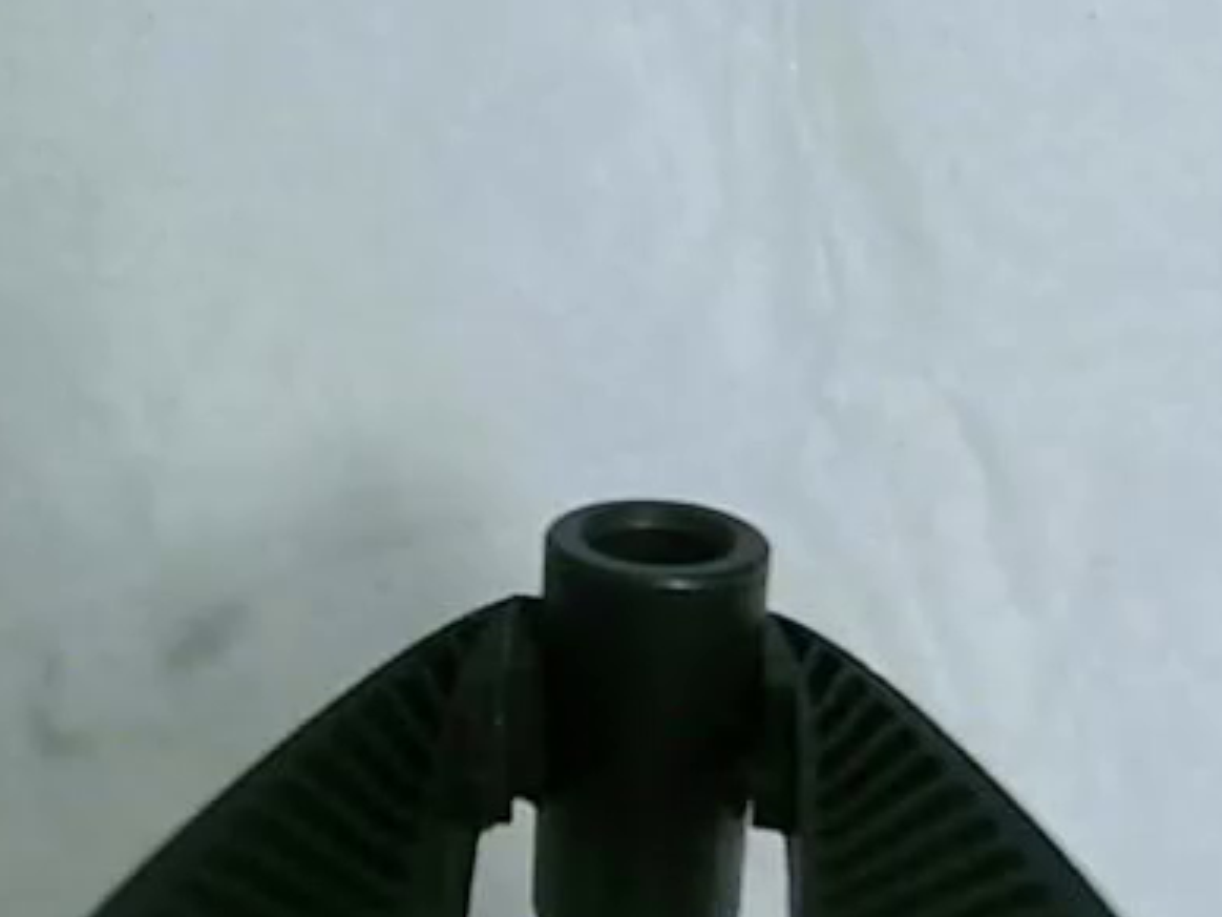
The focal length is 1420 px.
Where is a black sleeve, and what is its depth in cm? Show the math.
Position in the image: (656, 641)
Endpoints: (547, 732), (761, 736)
Size in the image = sqrt((761 - 547)**2 + (736 - 732)**2) = 214 px
True size ~ 2.0 cm
Depth = focal length * true size / size in the image = 1420 * 2.0 / 214 = 13.3 cm
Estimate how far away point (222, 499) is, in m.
0.185
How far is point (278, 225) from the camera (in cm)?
19.1
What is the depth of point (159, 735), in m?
0.179
